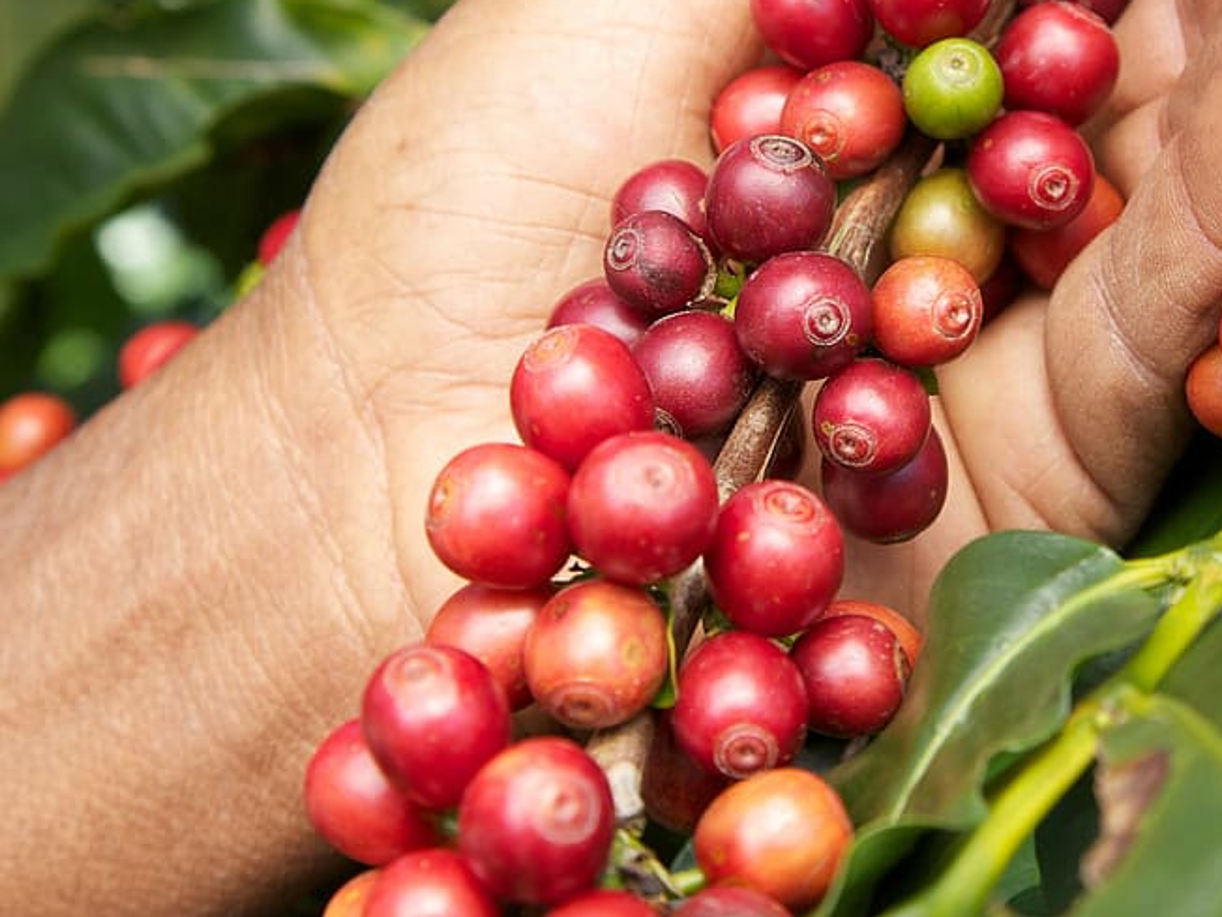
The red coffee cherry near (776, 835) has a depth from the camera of 0.218 metres.
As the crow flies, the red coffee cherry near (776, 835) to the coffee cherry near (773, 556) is 0.027 metres.
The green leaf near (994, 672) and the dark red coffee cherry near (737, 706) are 0.024 metres apart.
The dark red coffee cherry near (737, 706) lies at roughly 0.226 metres from the camera.
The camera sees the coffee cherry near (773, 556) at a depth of 0.233 metres.
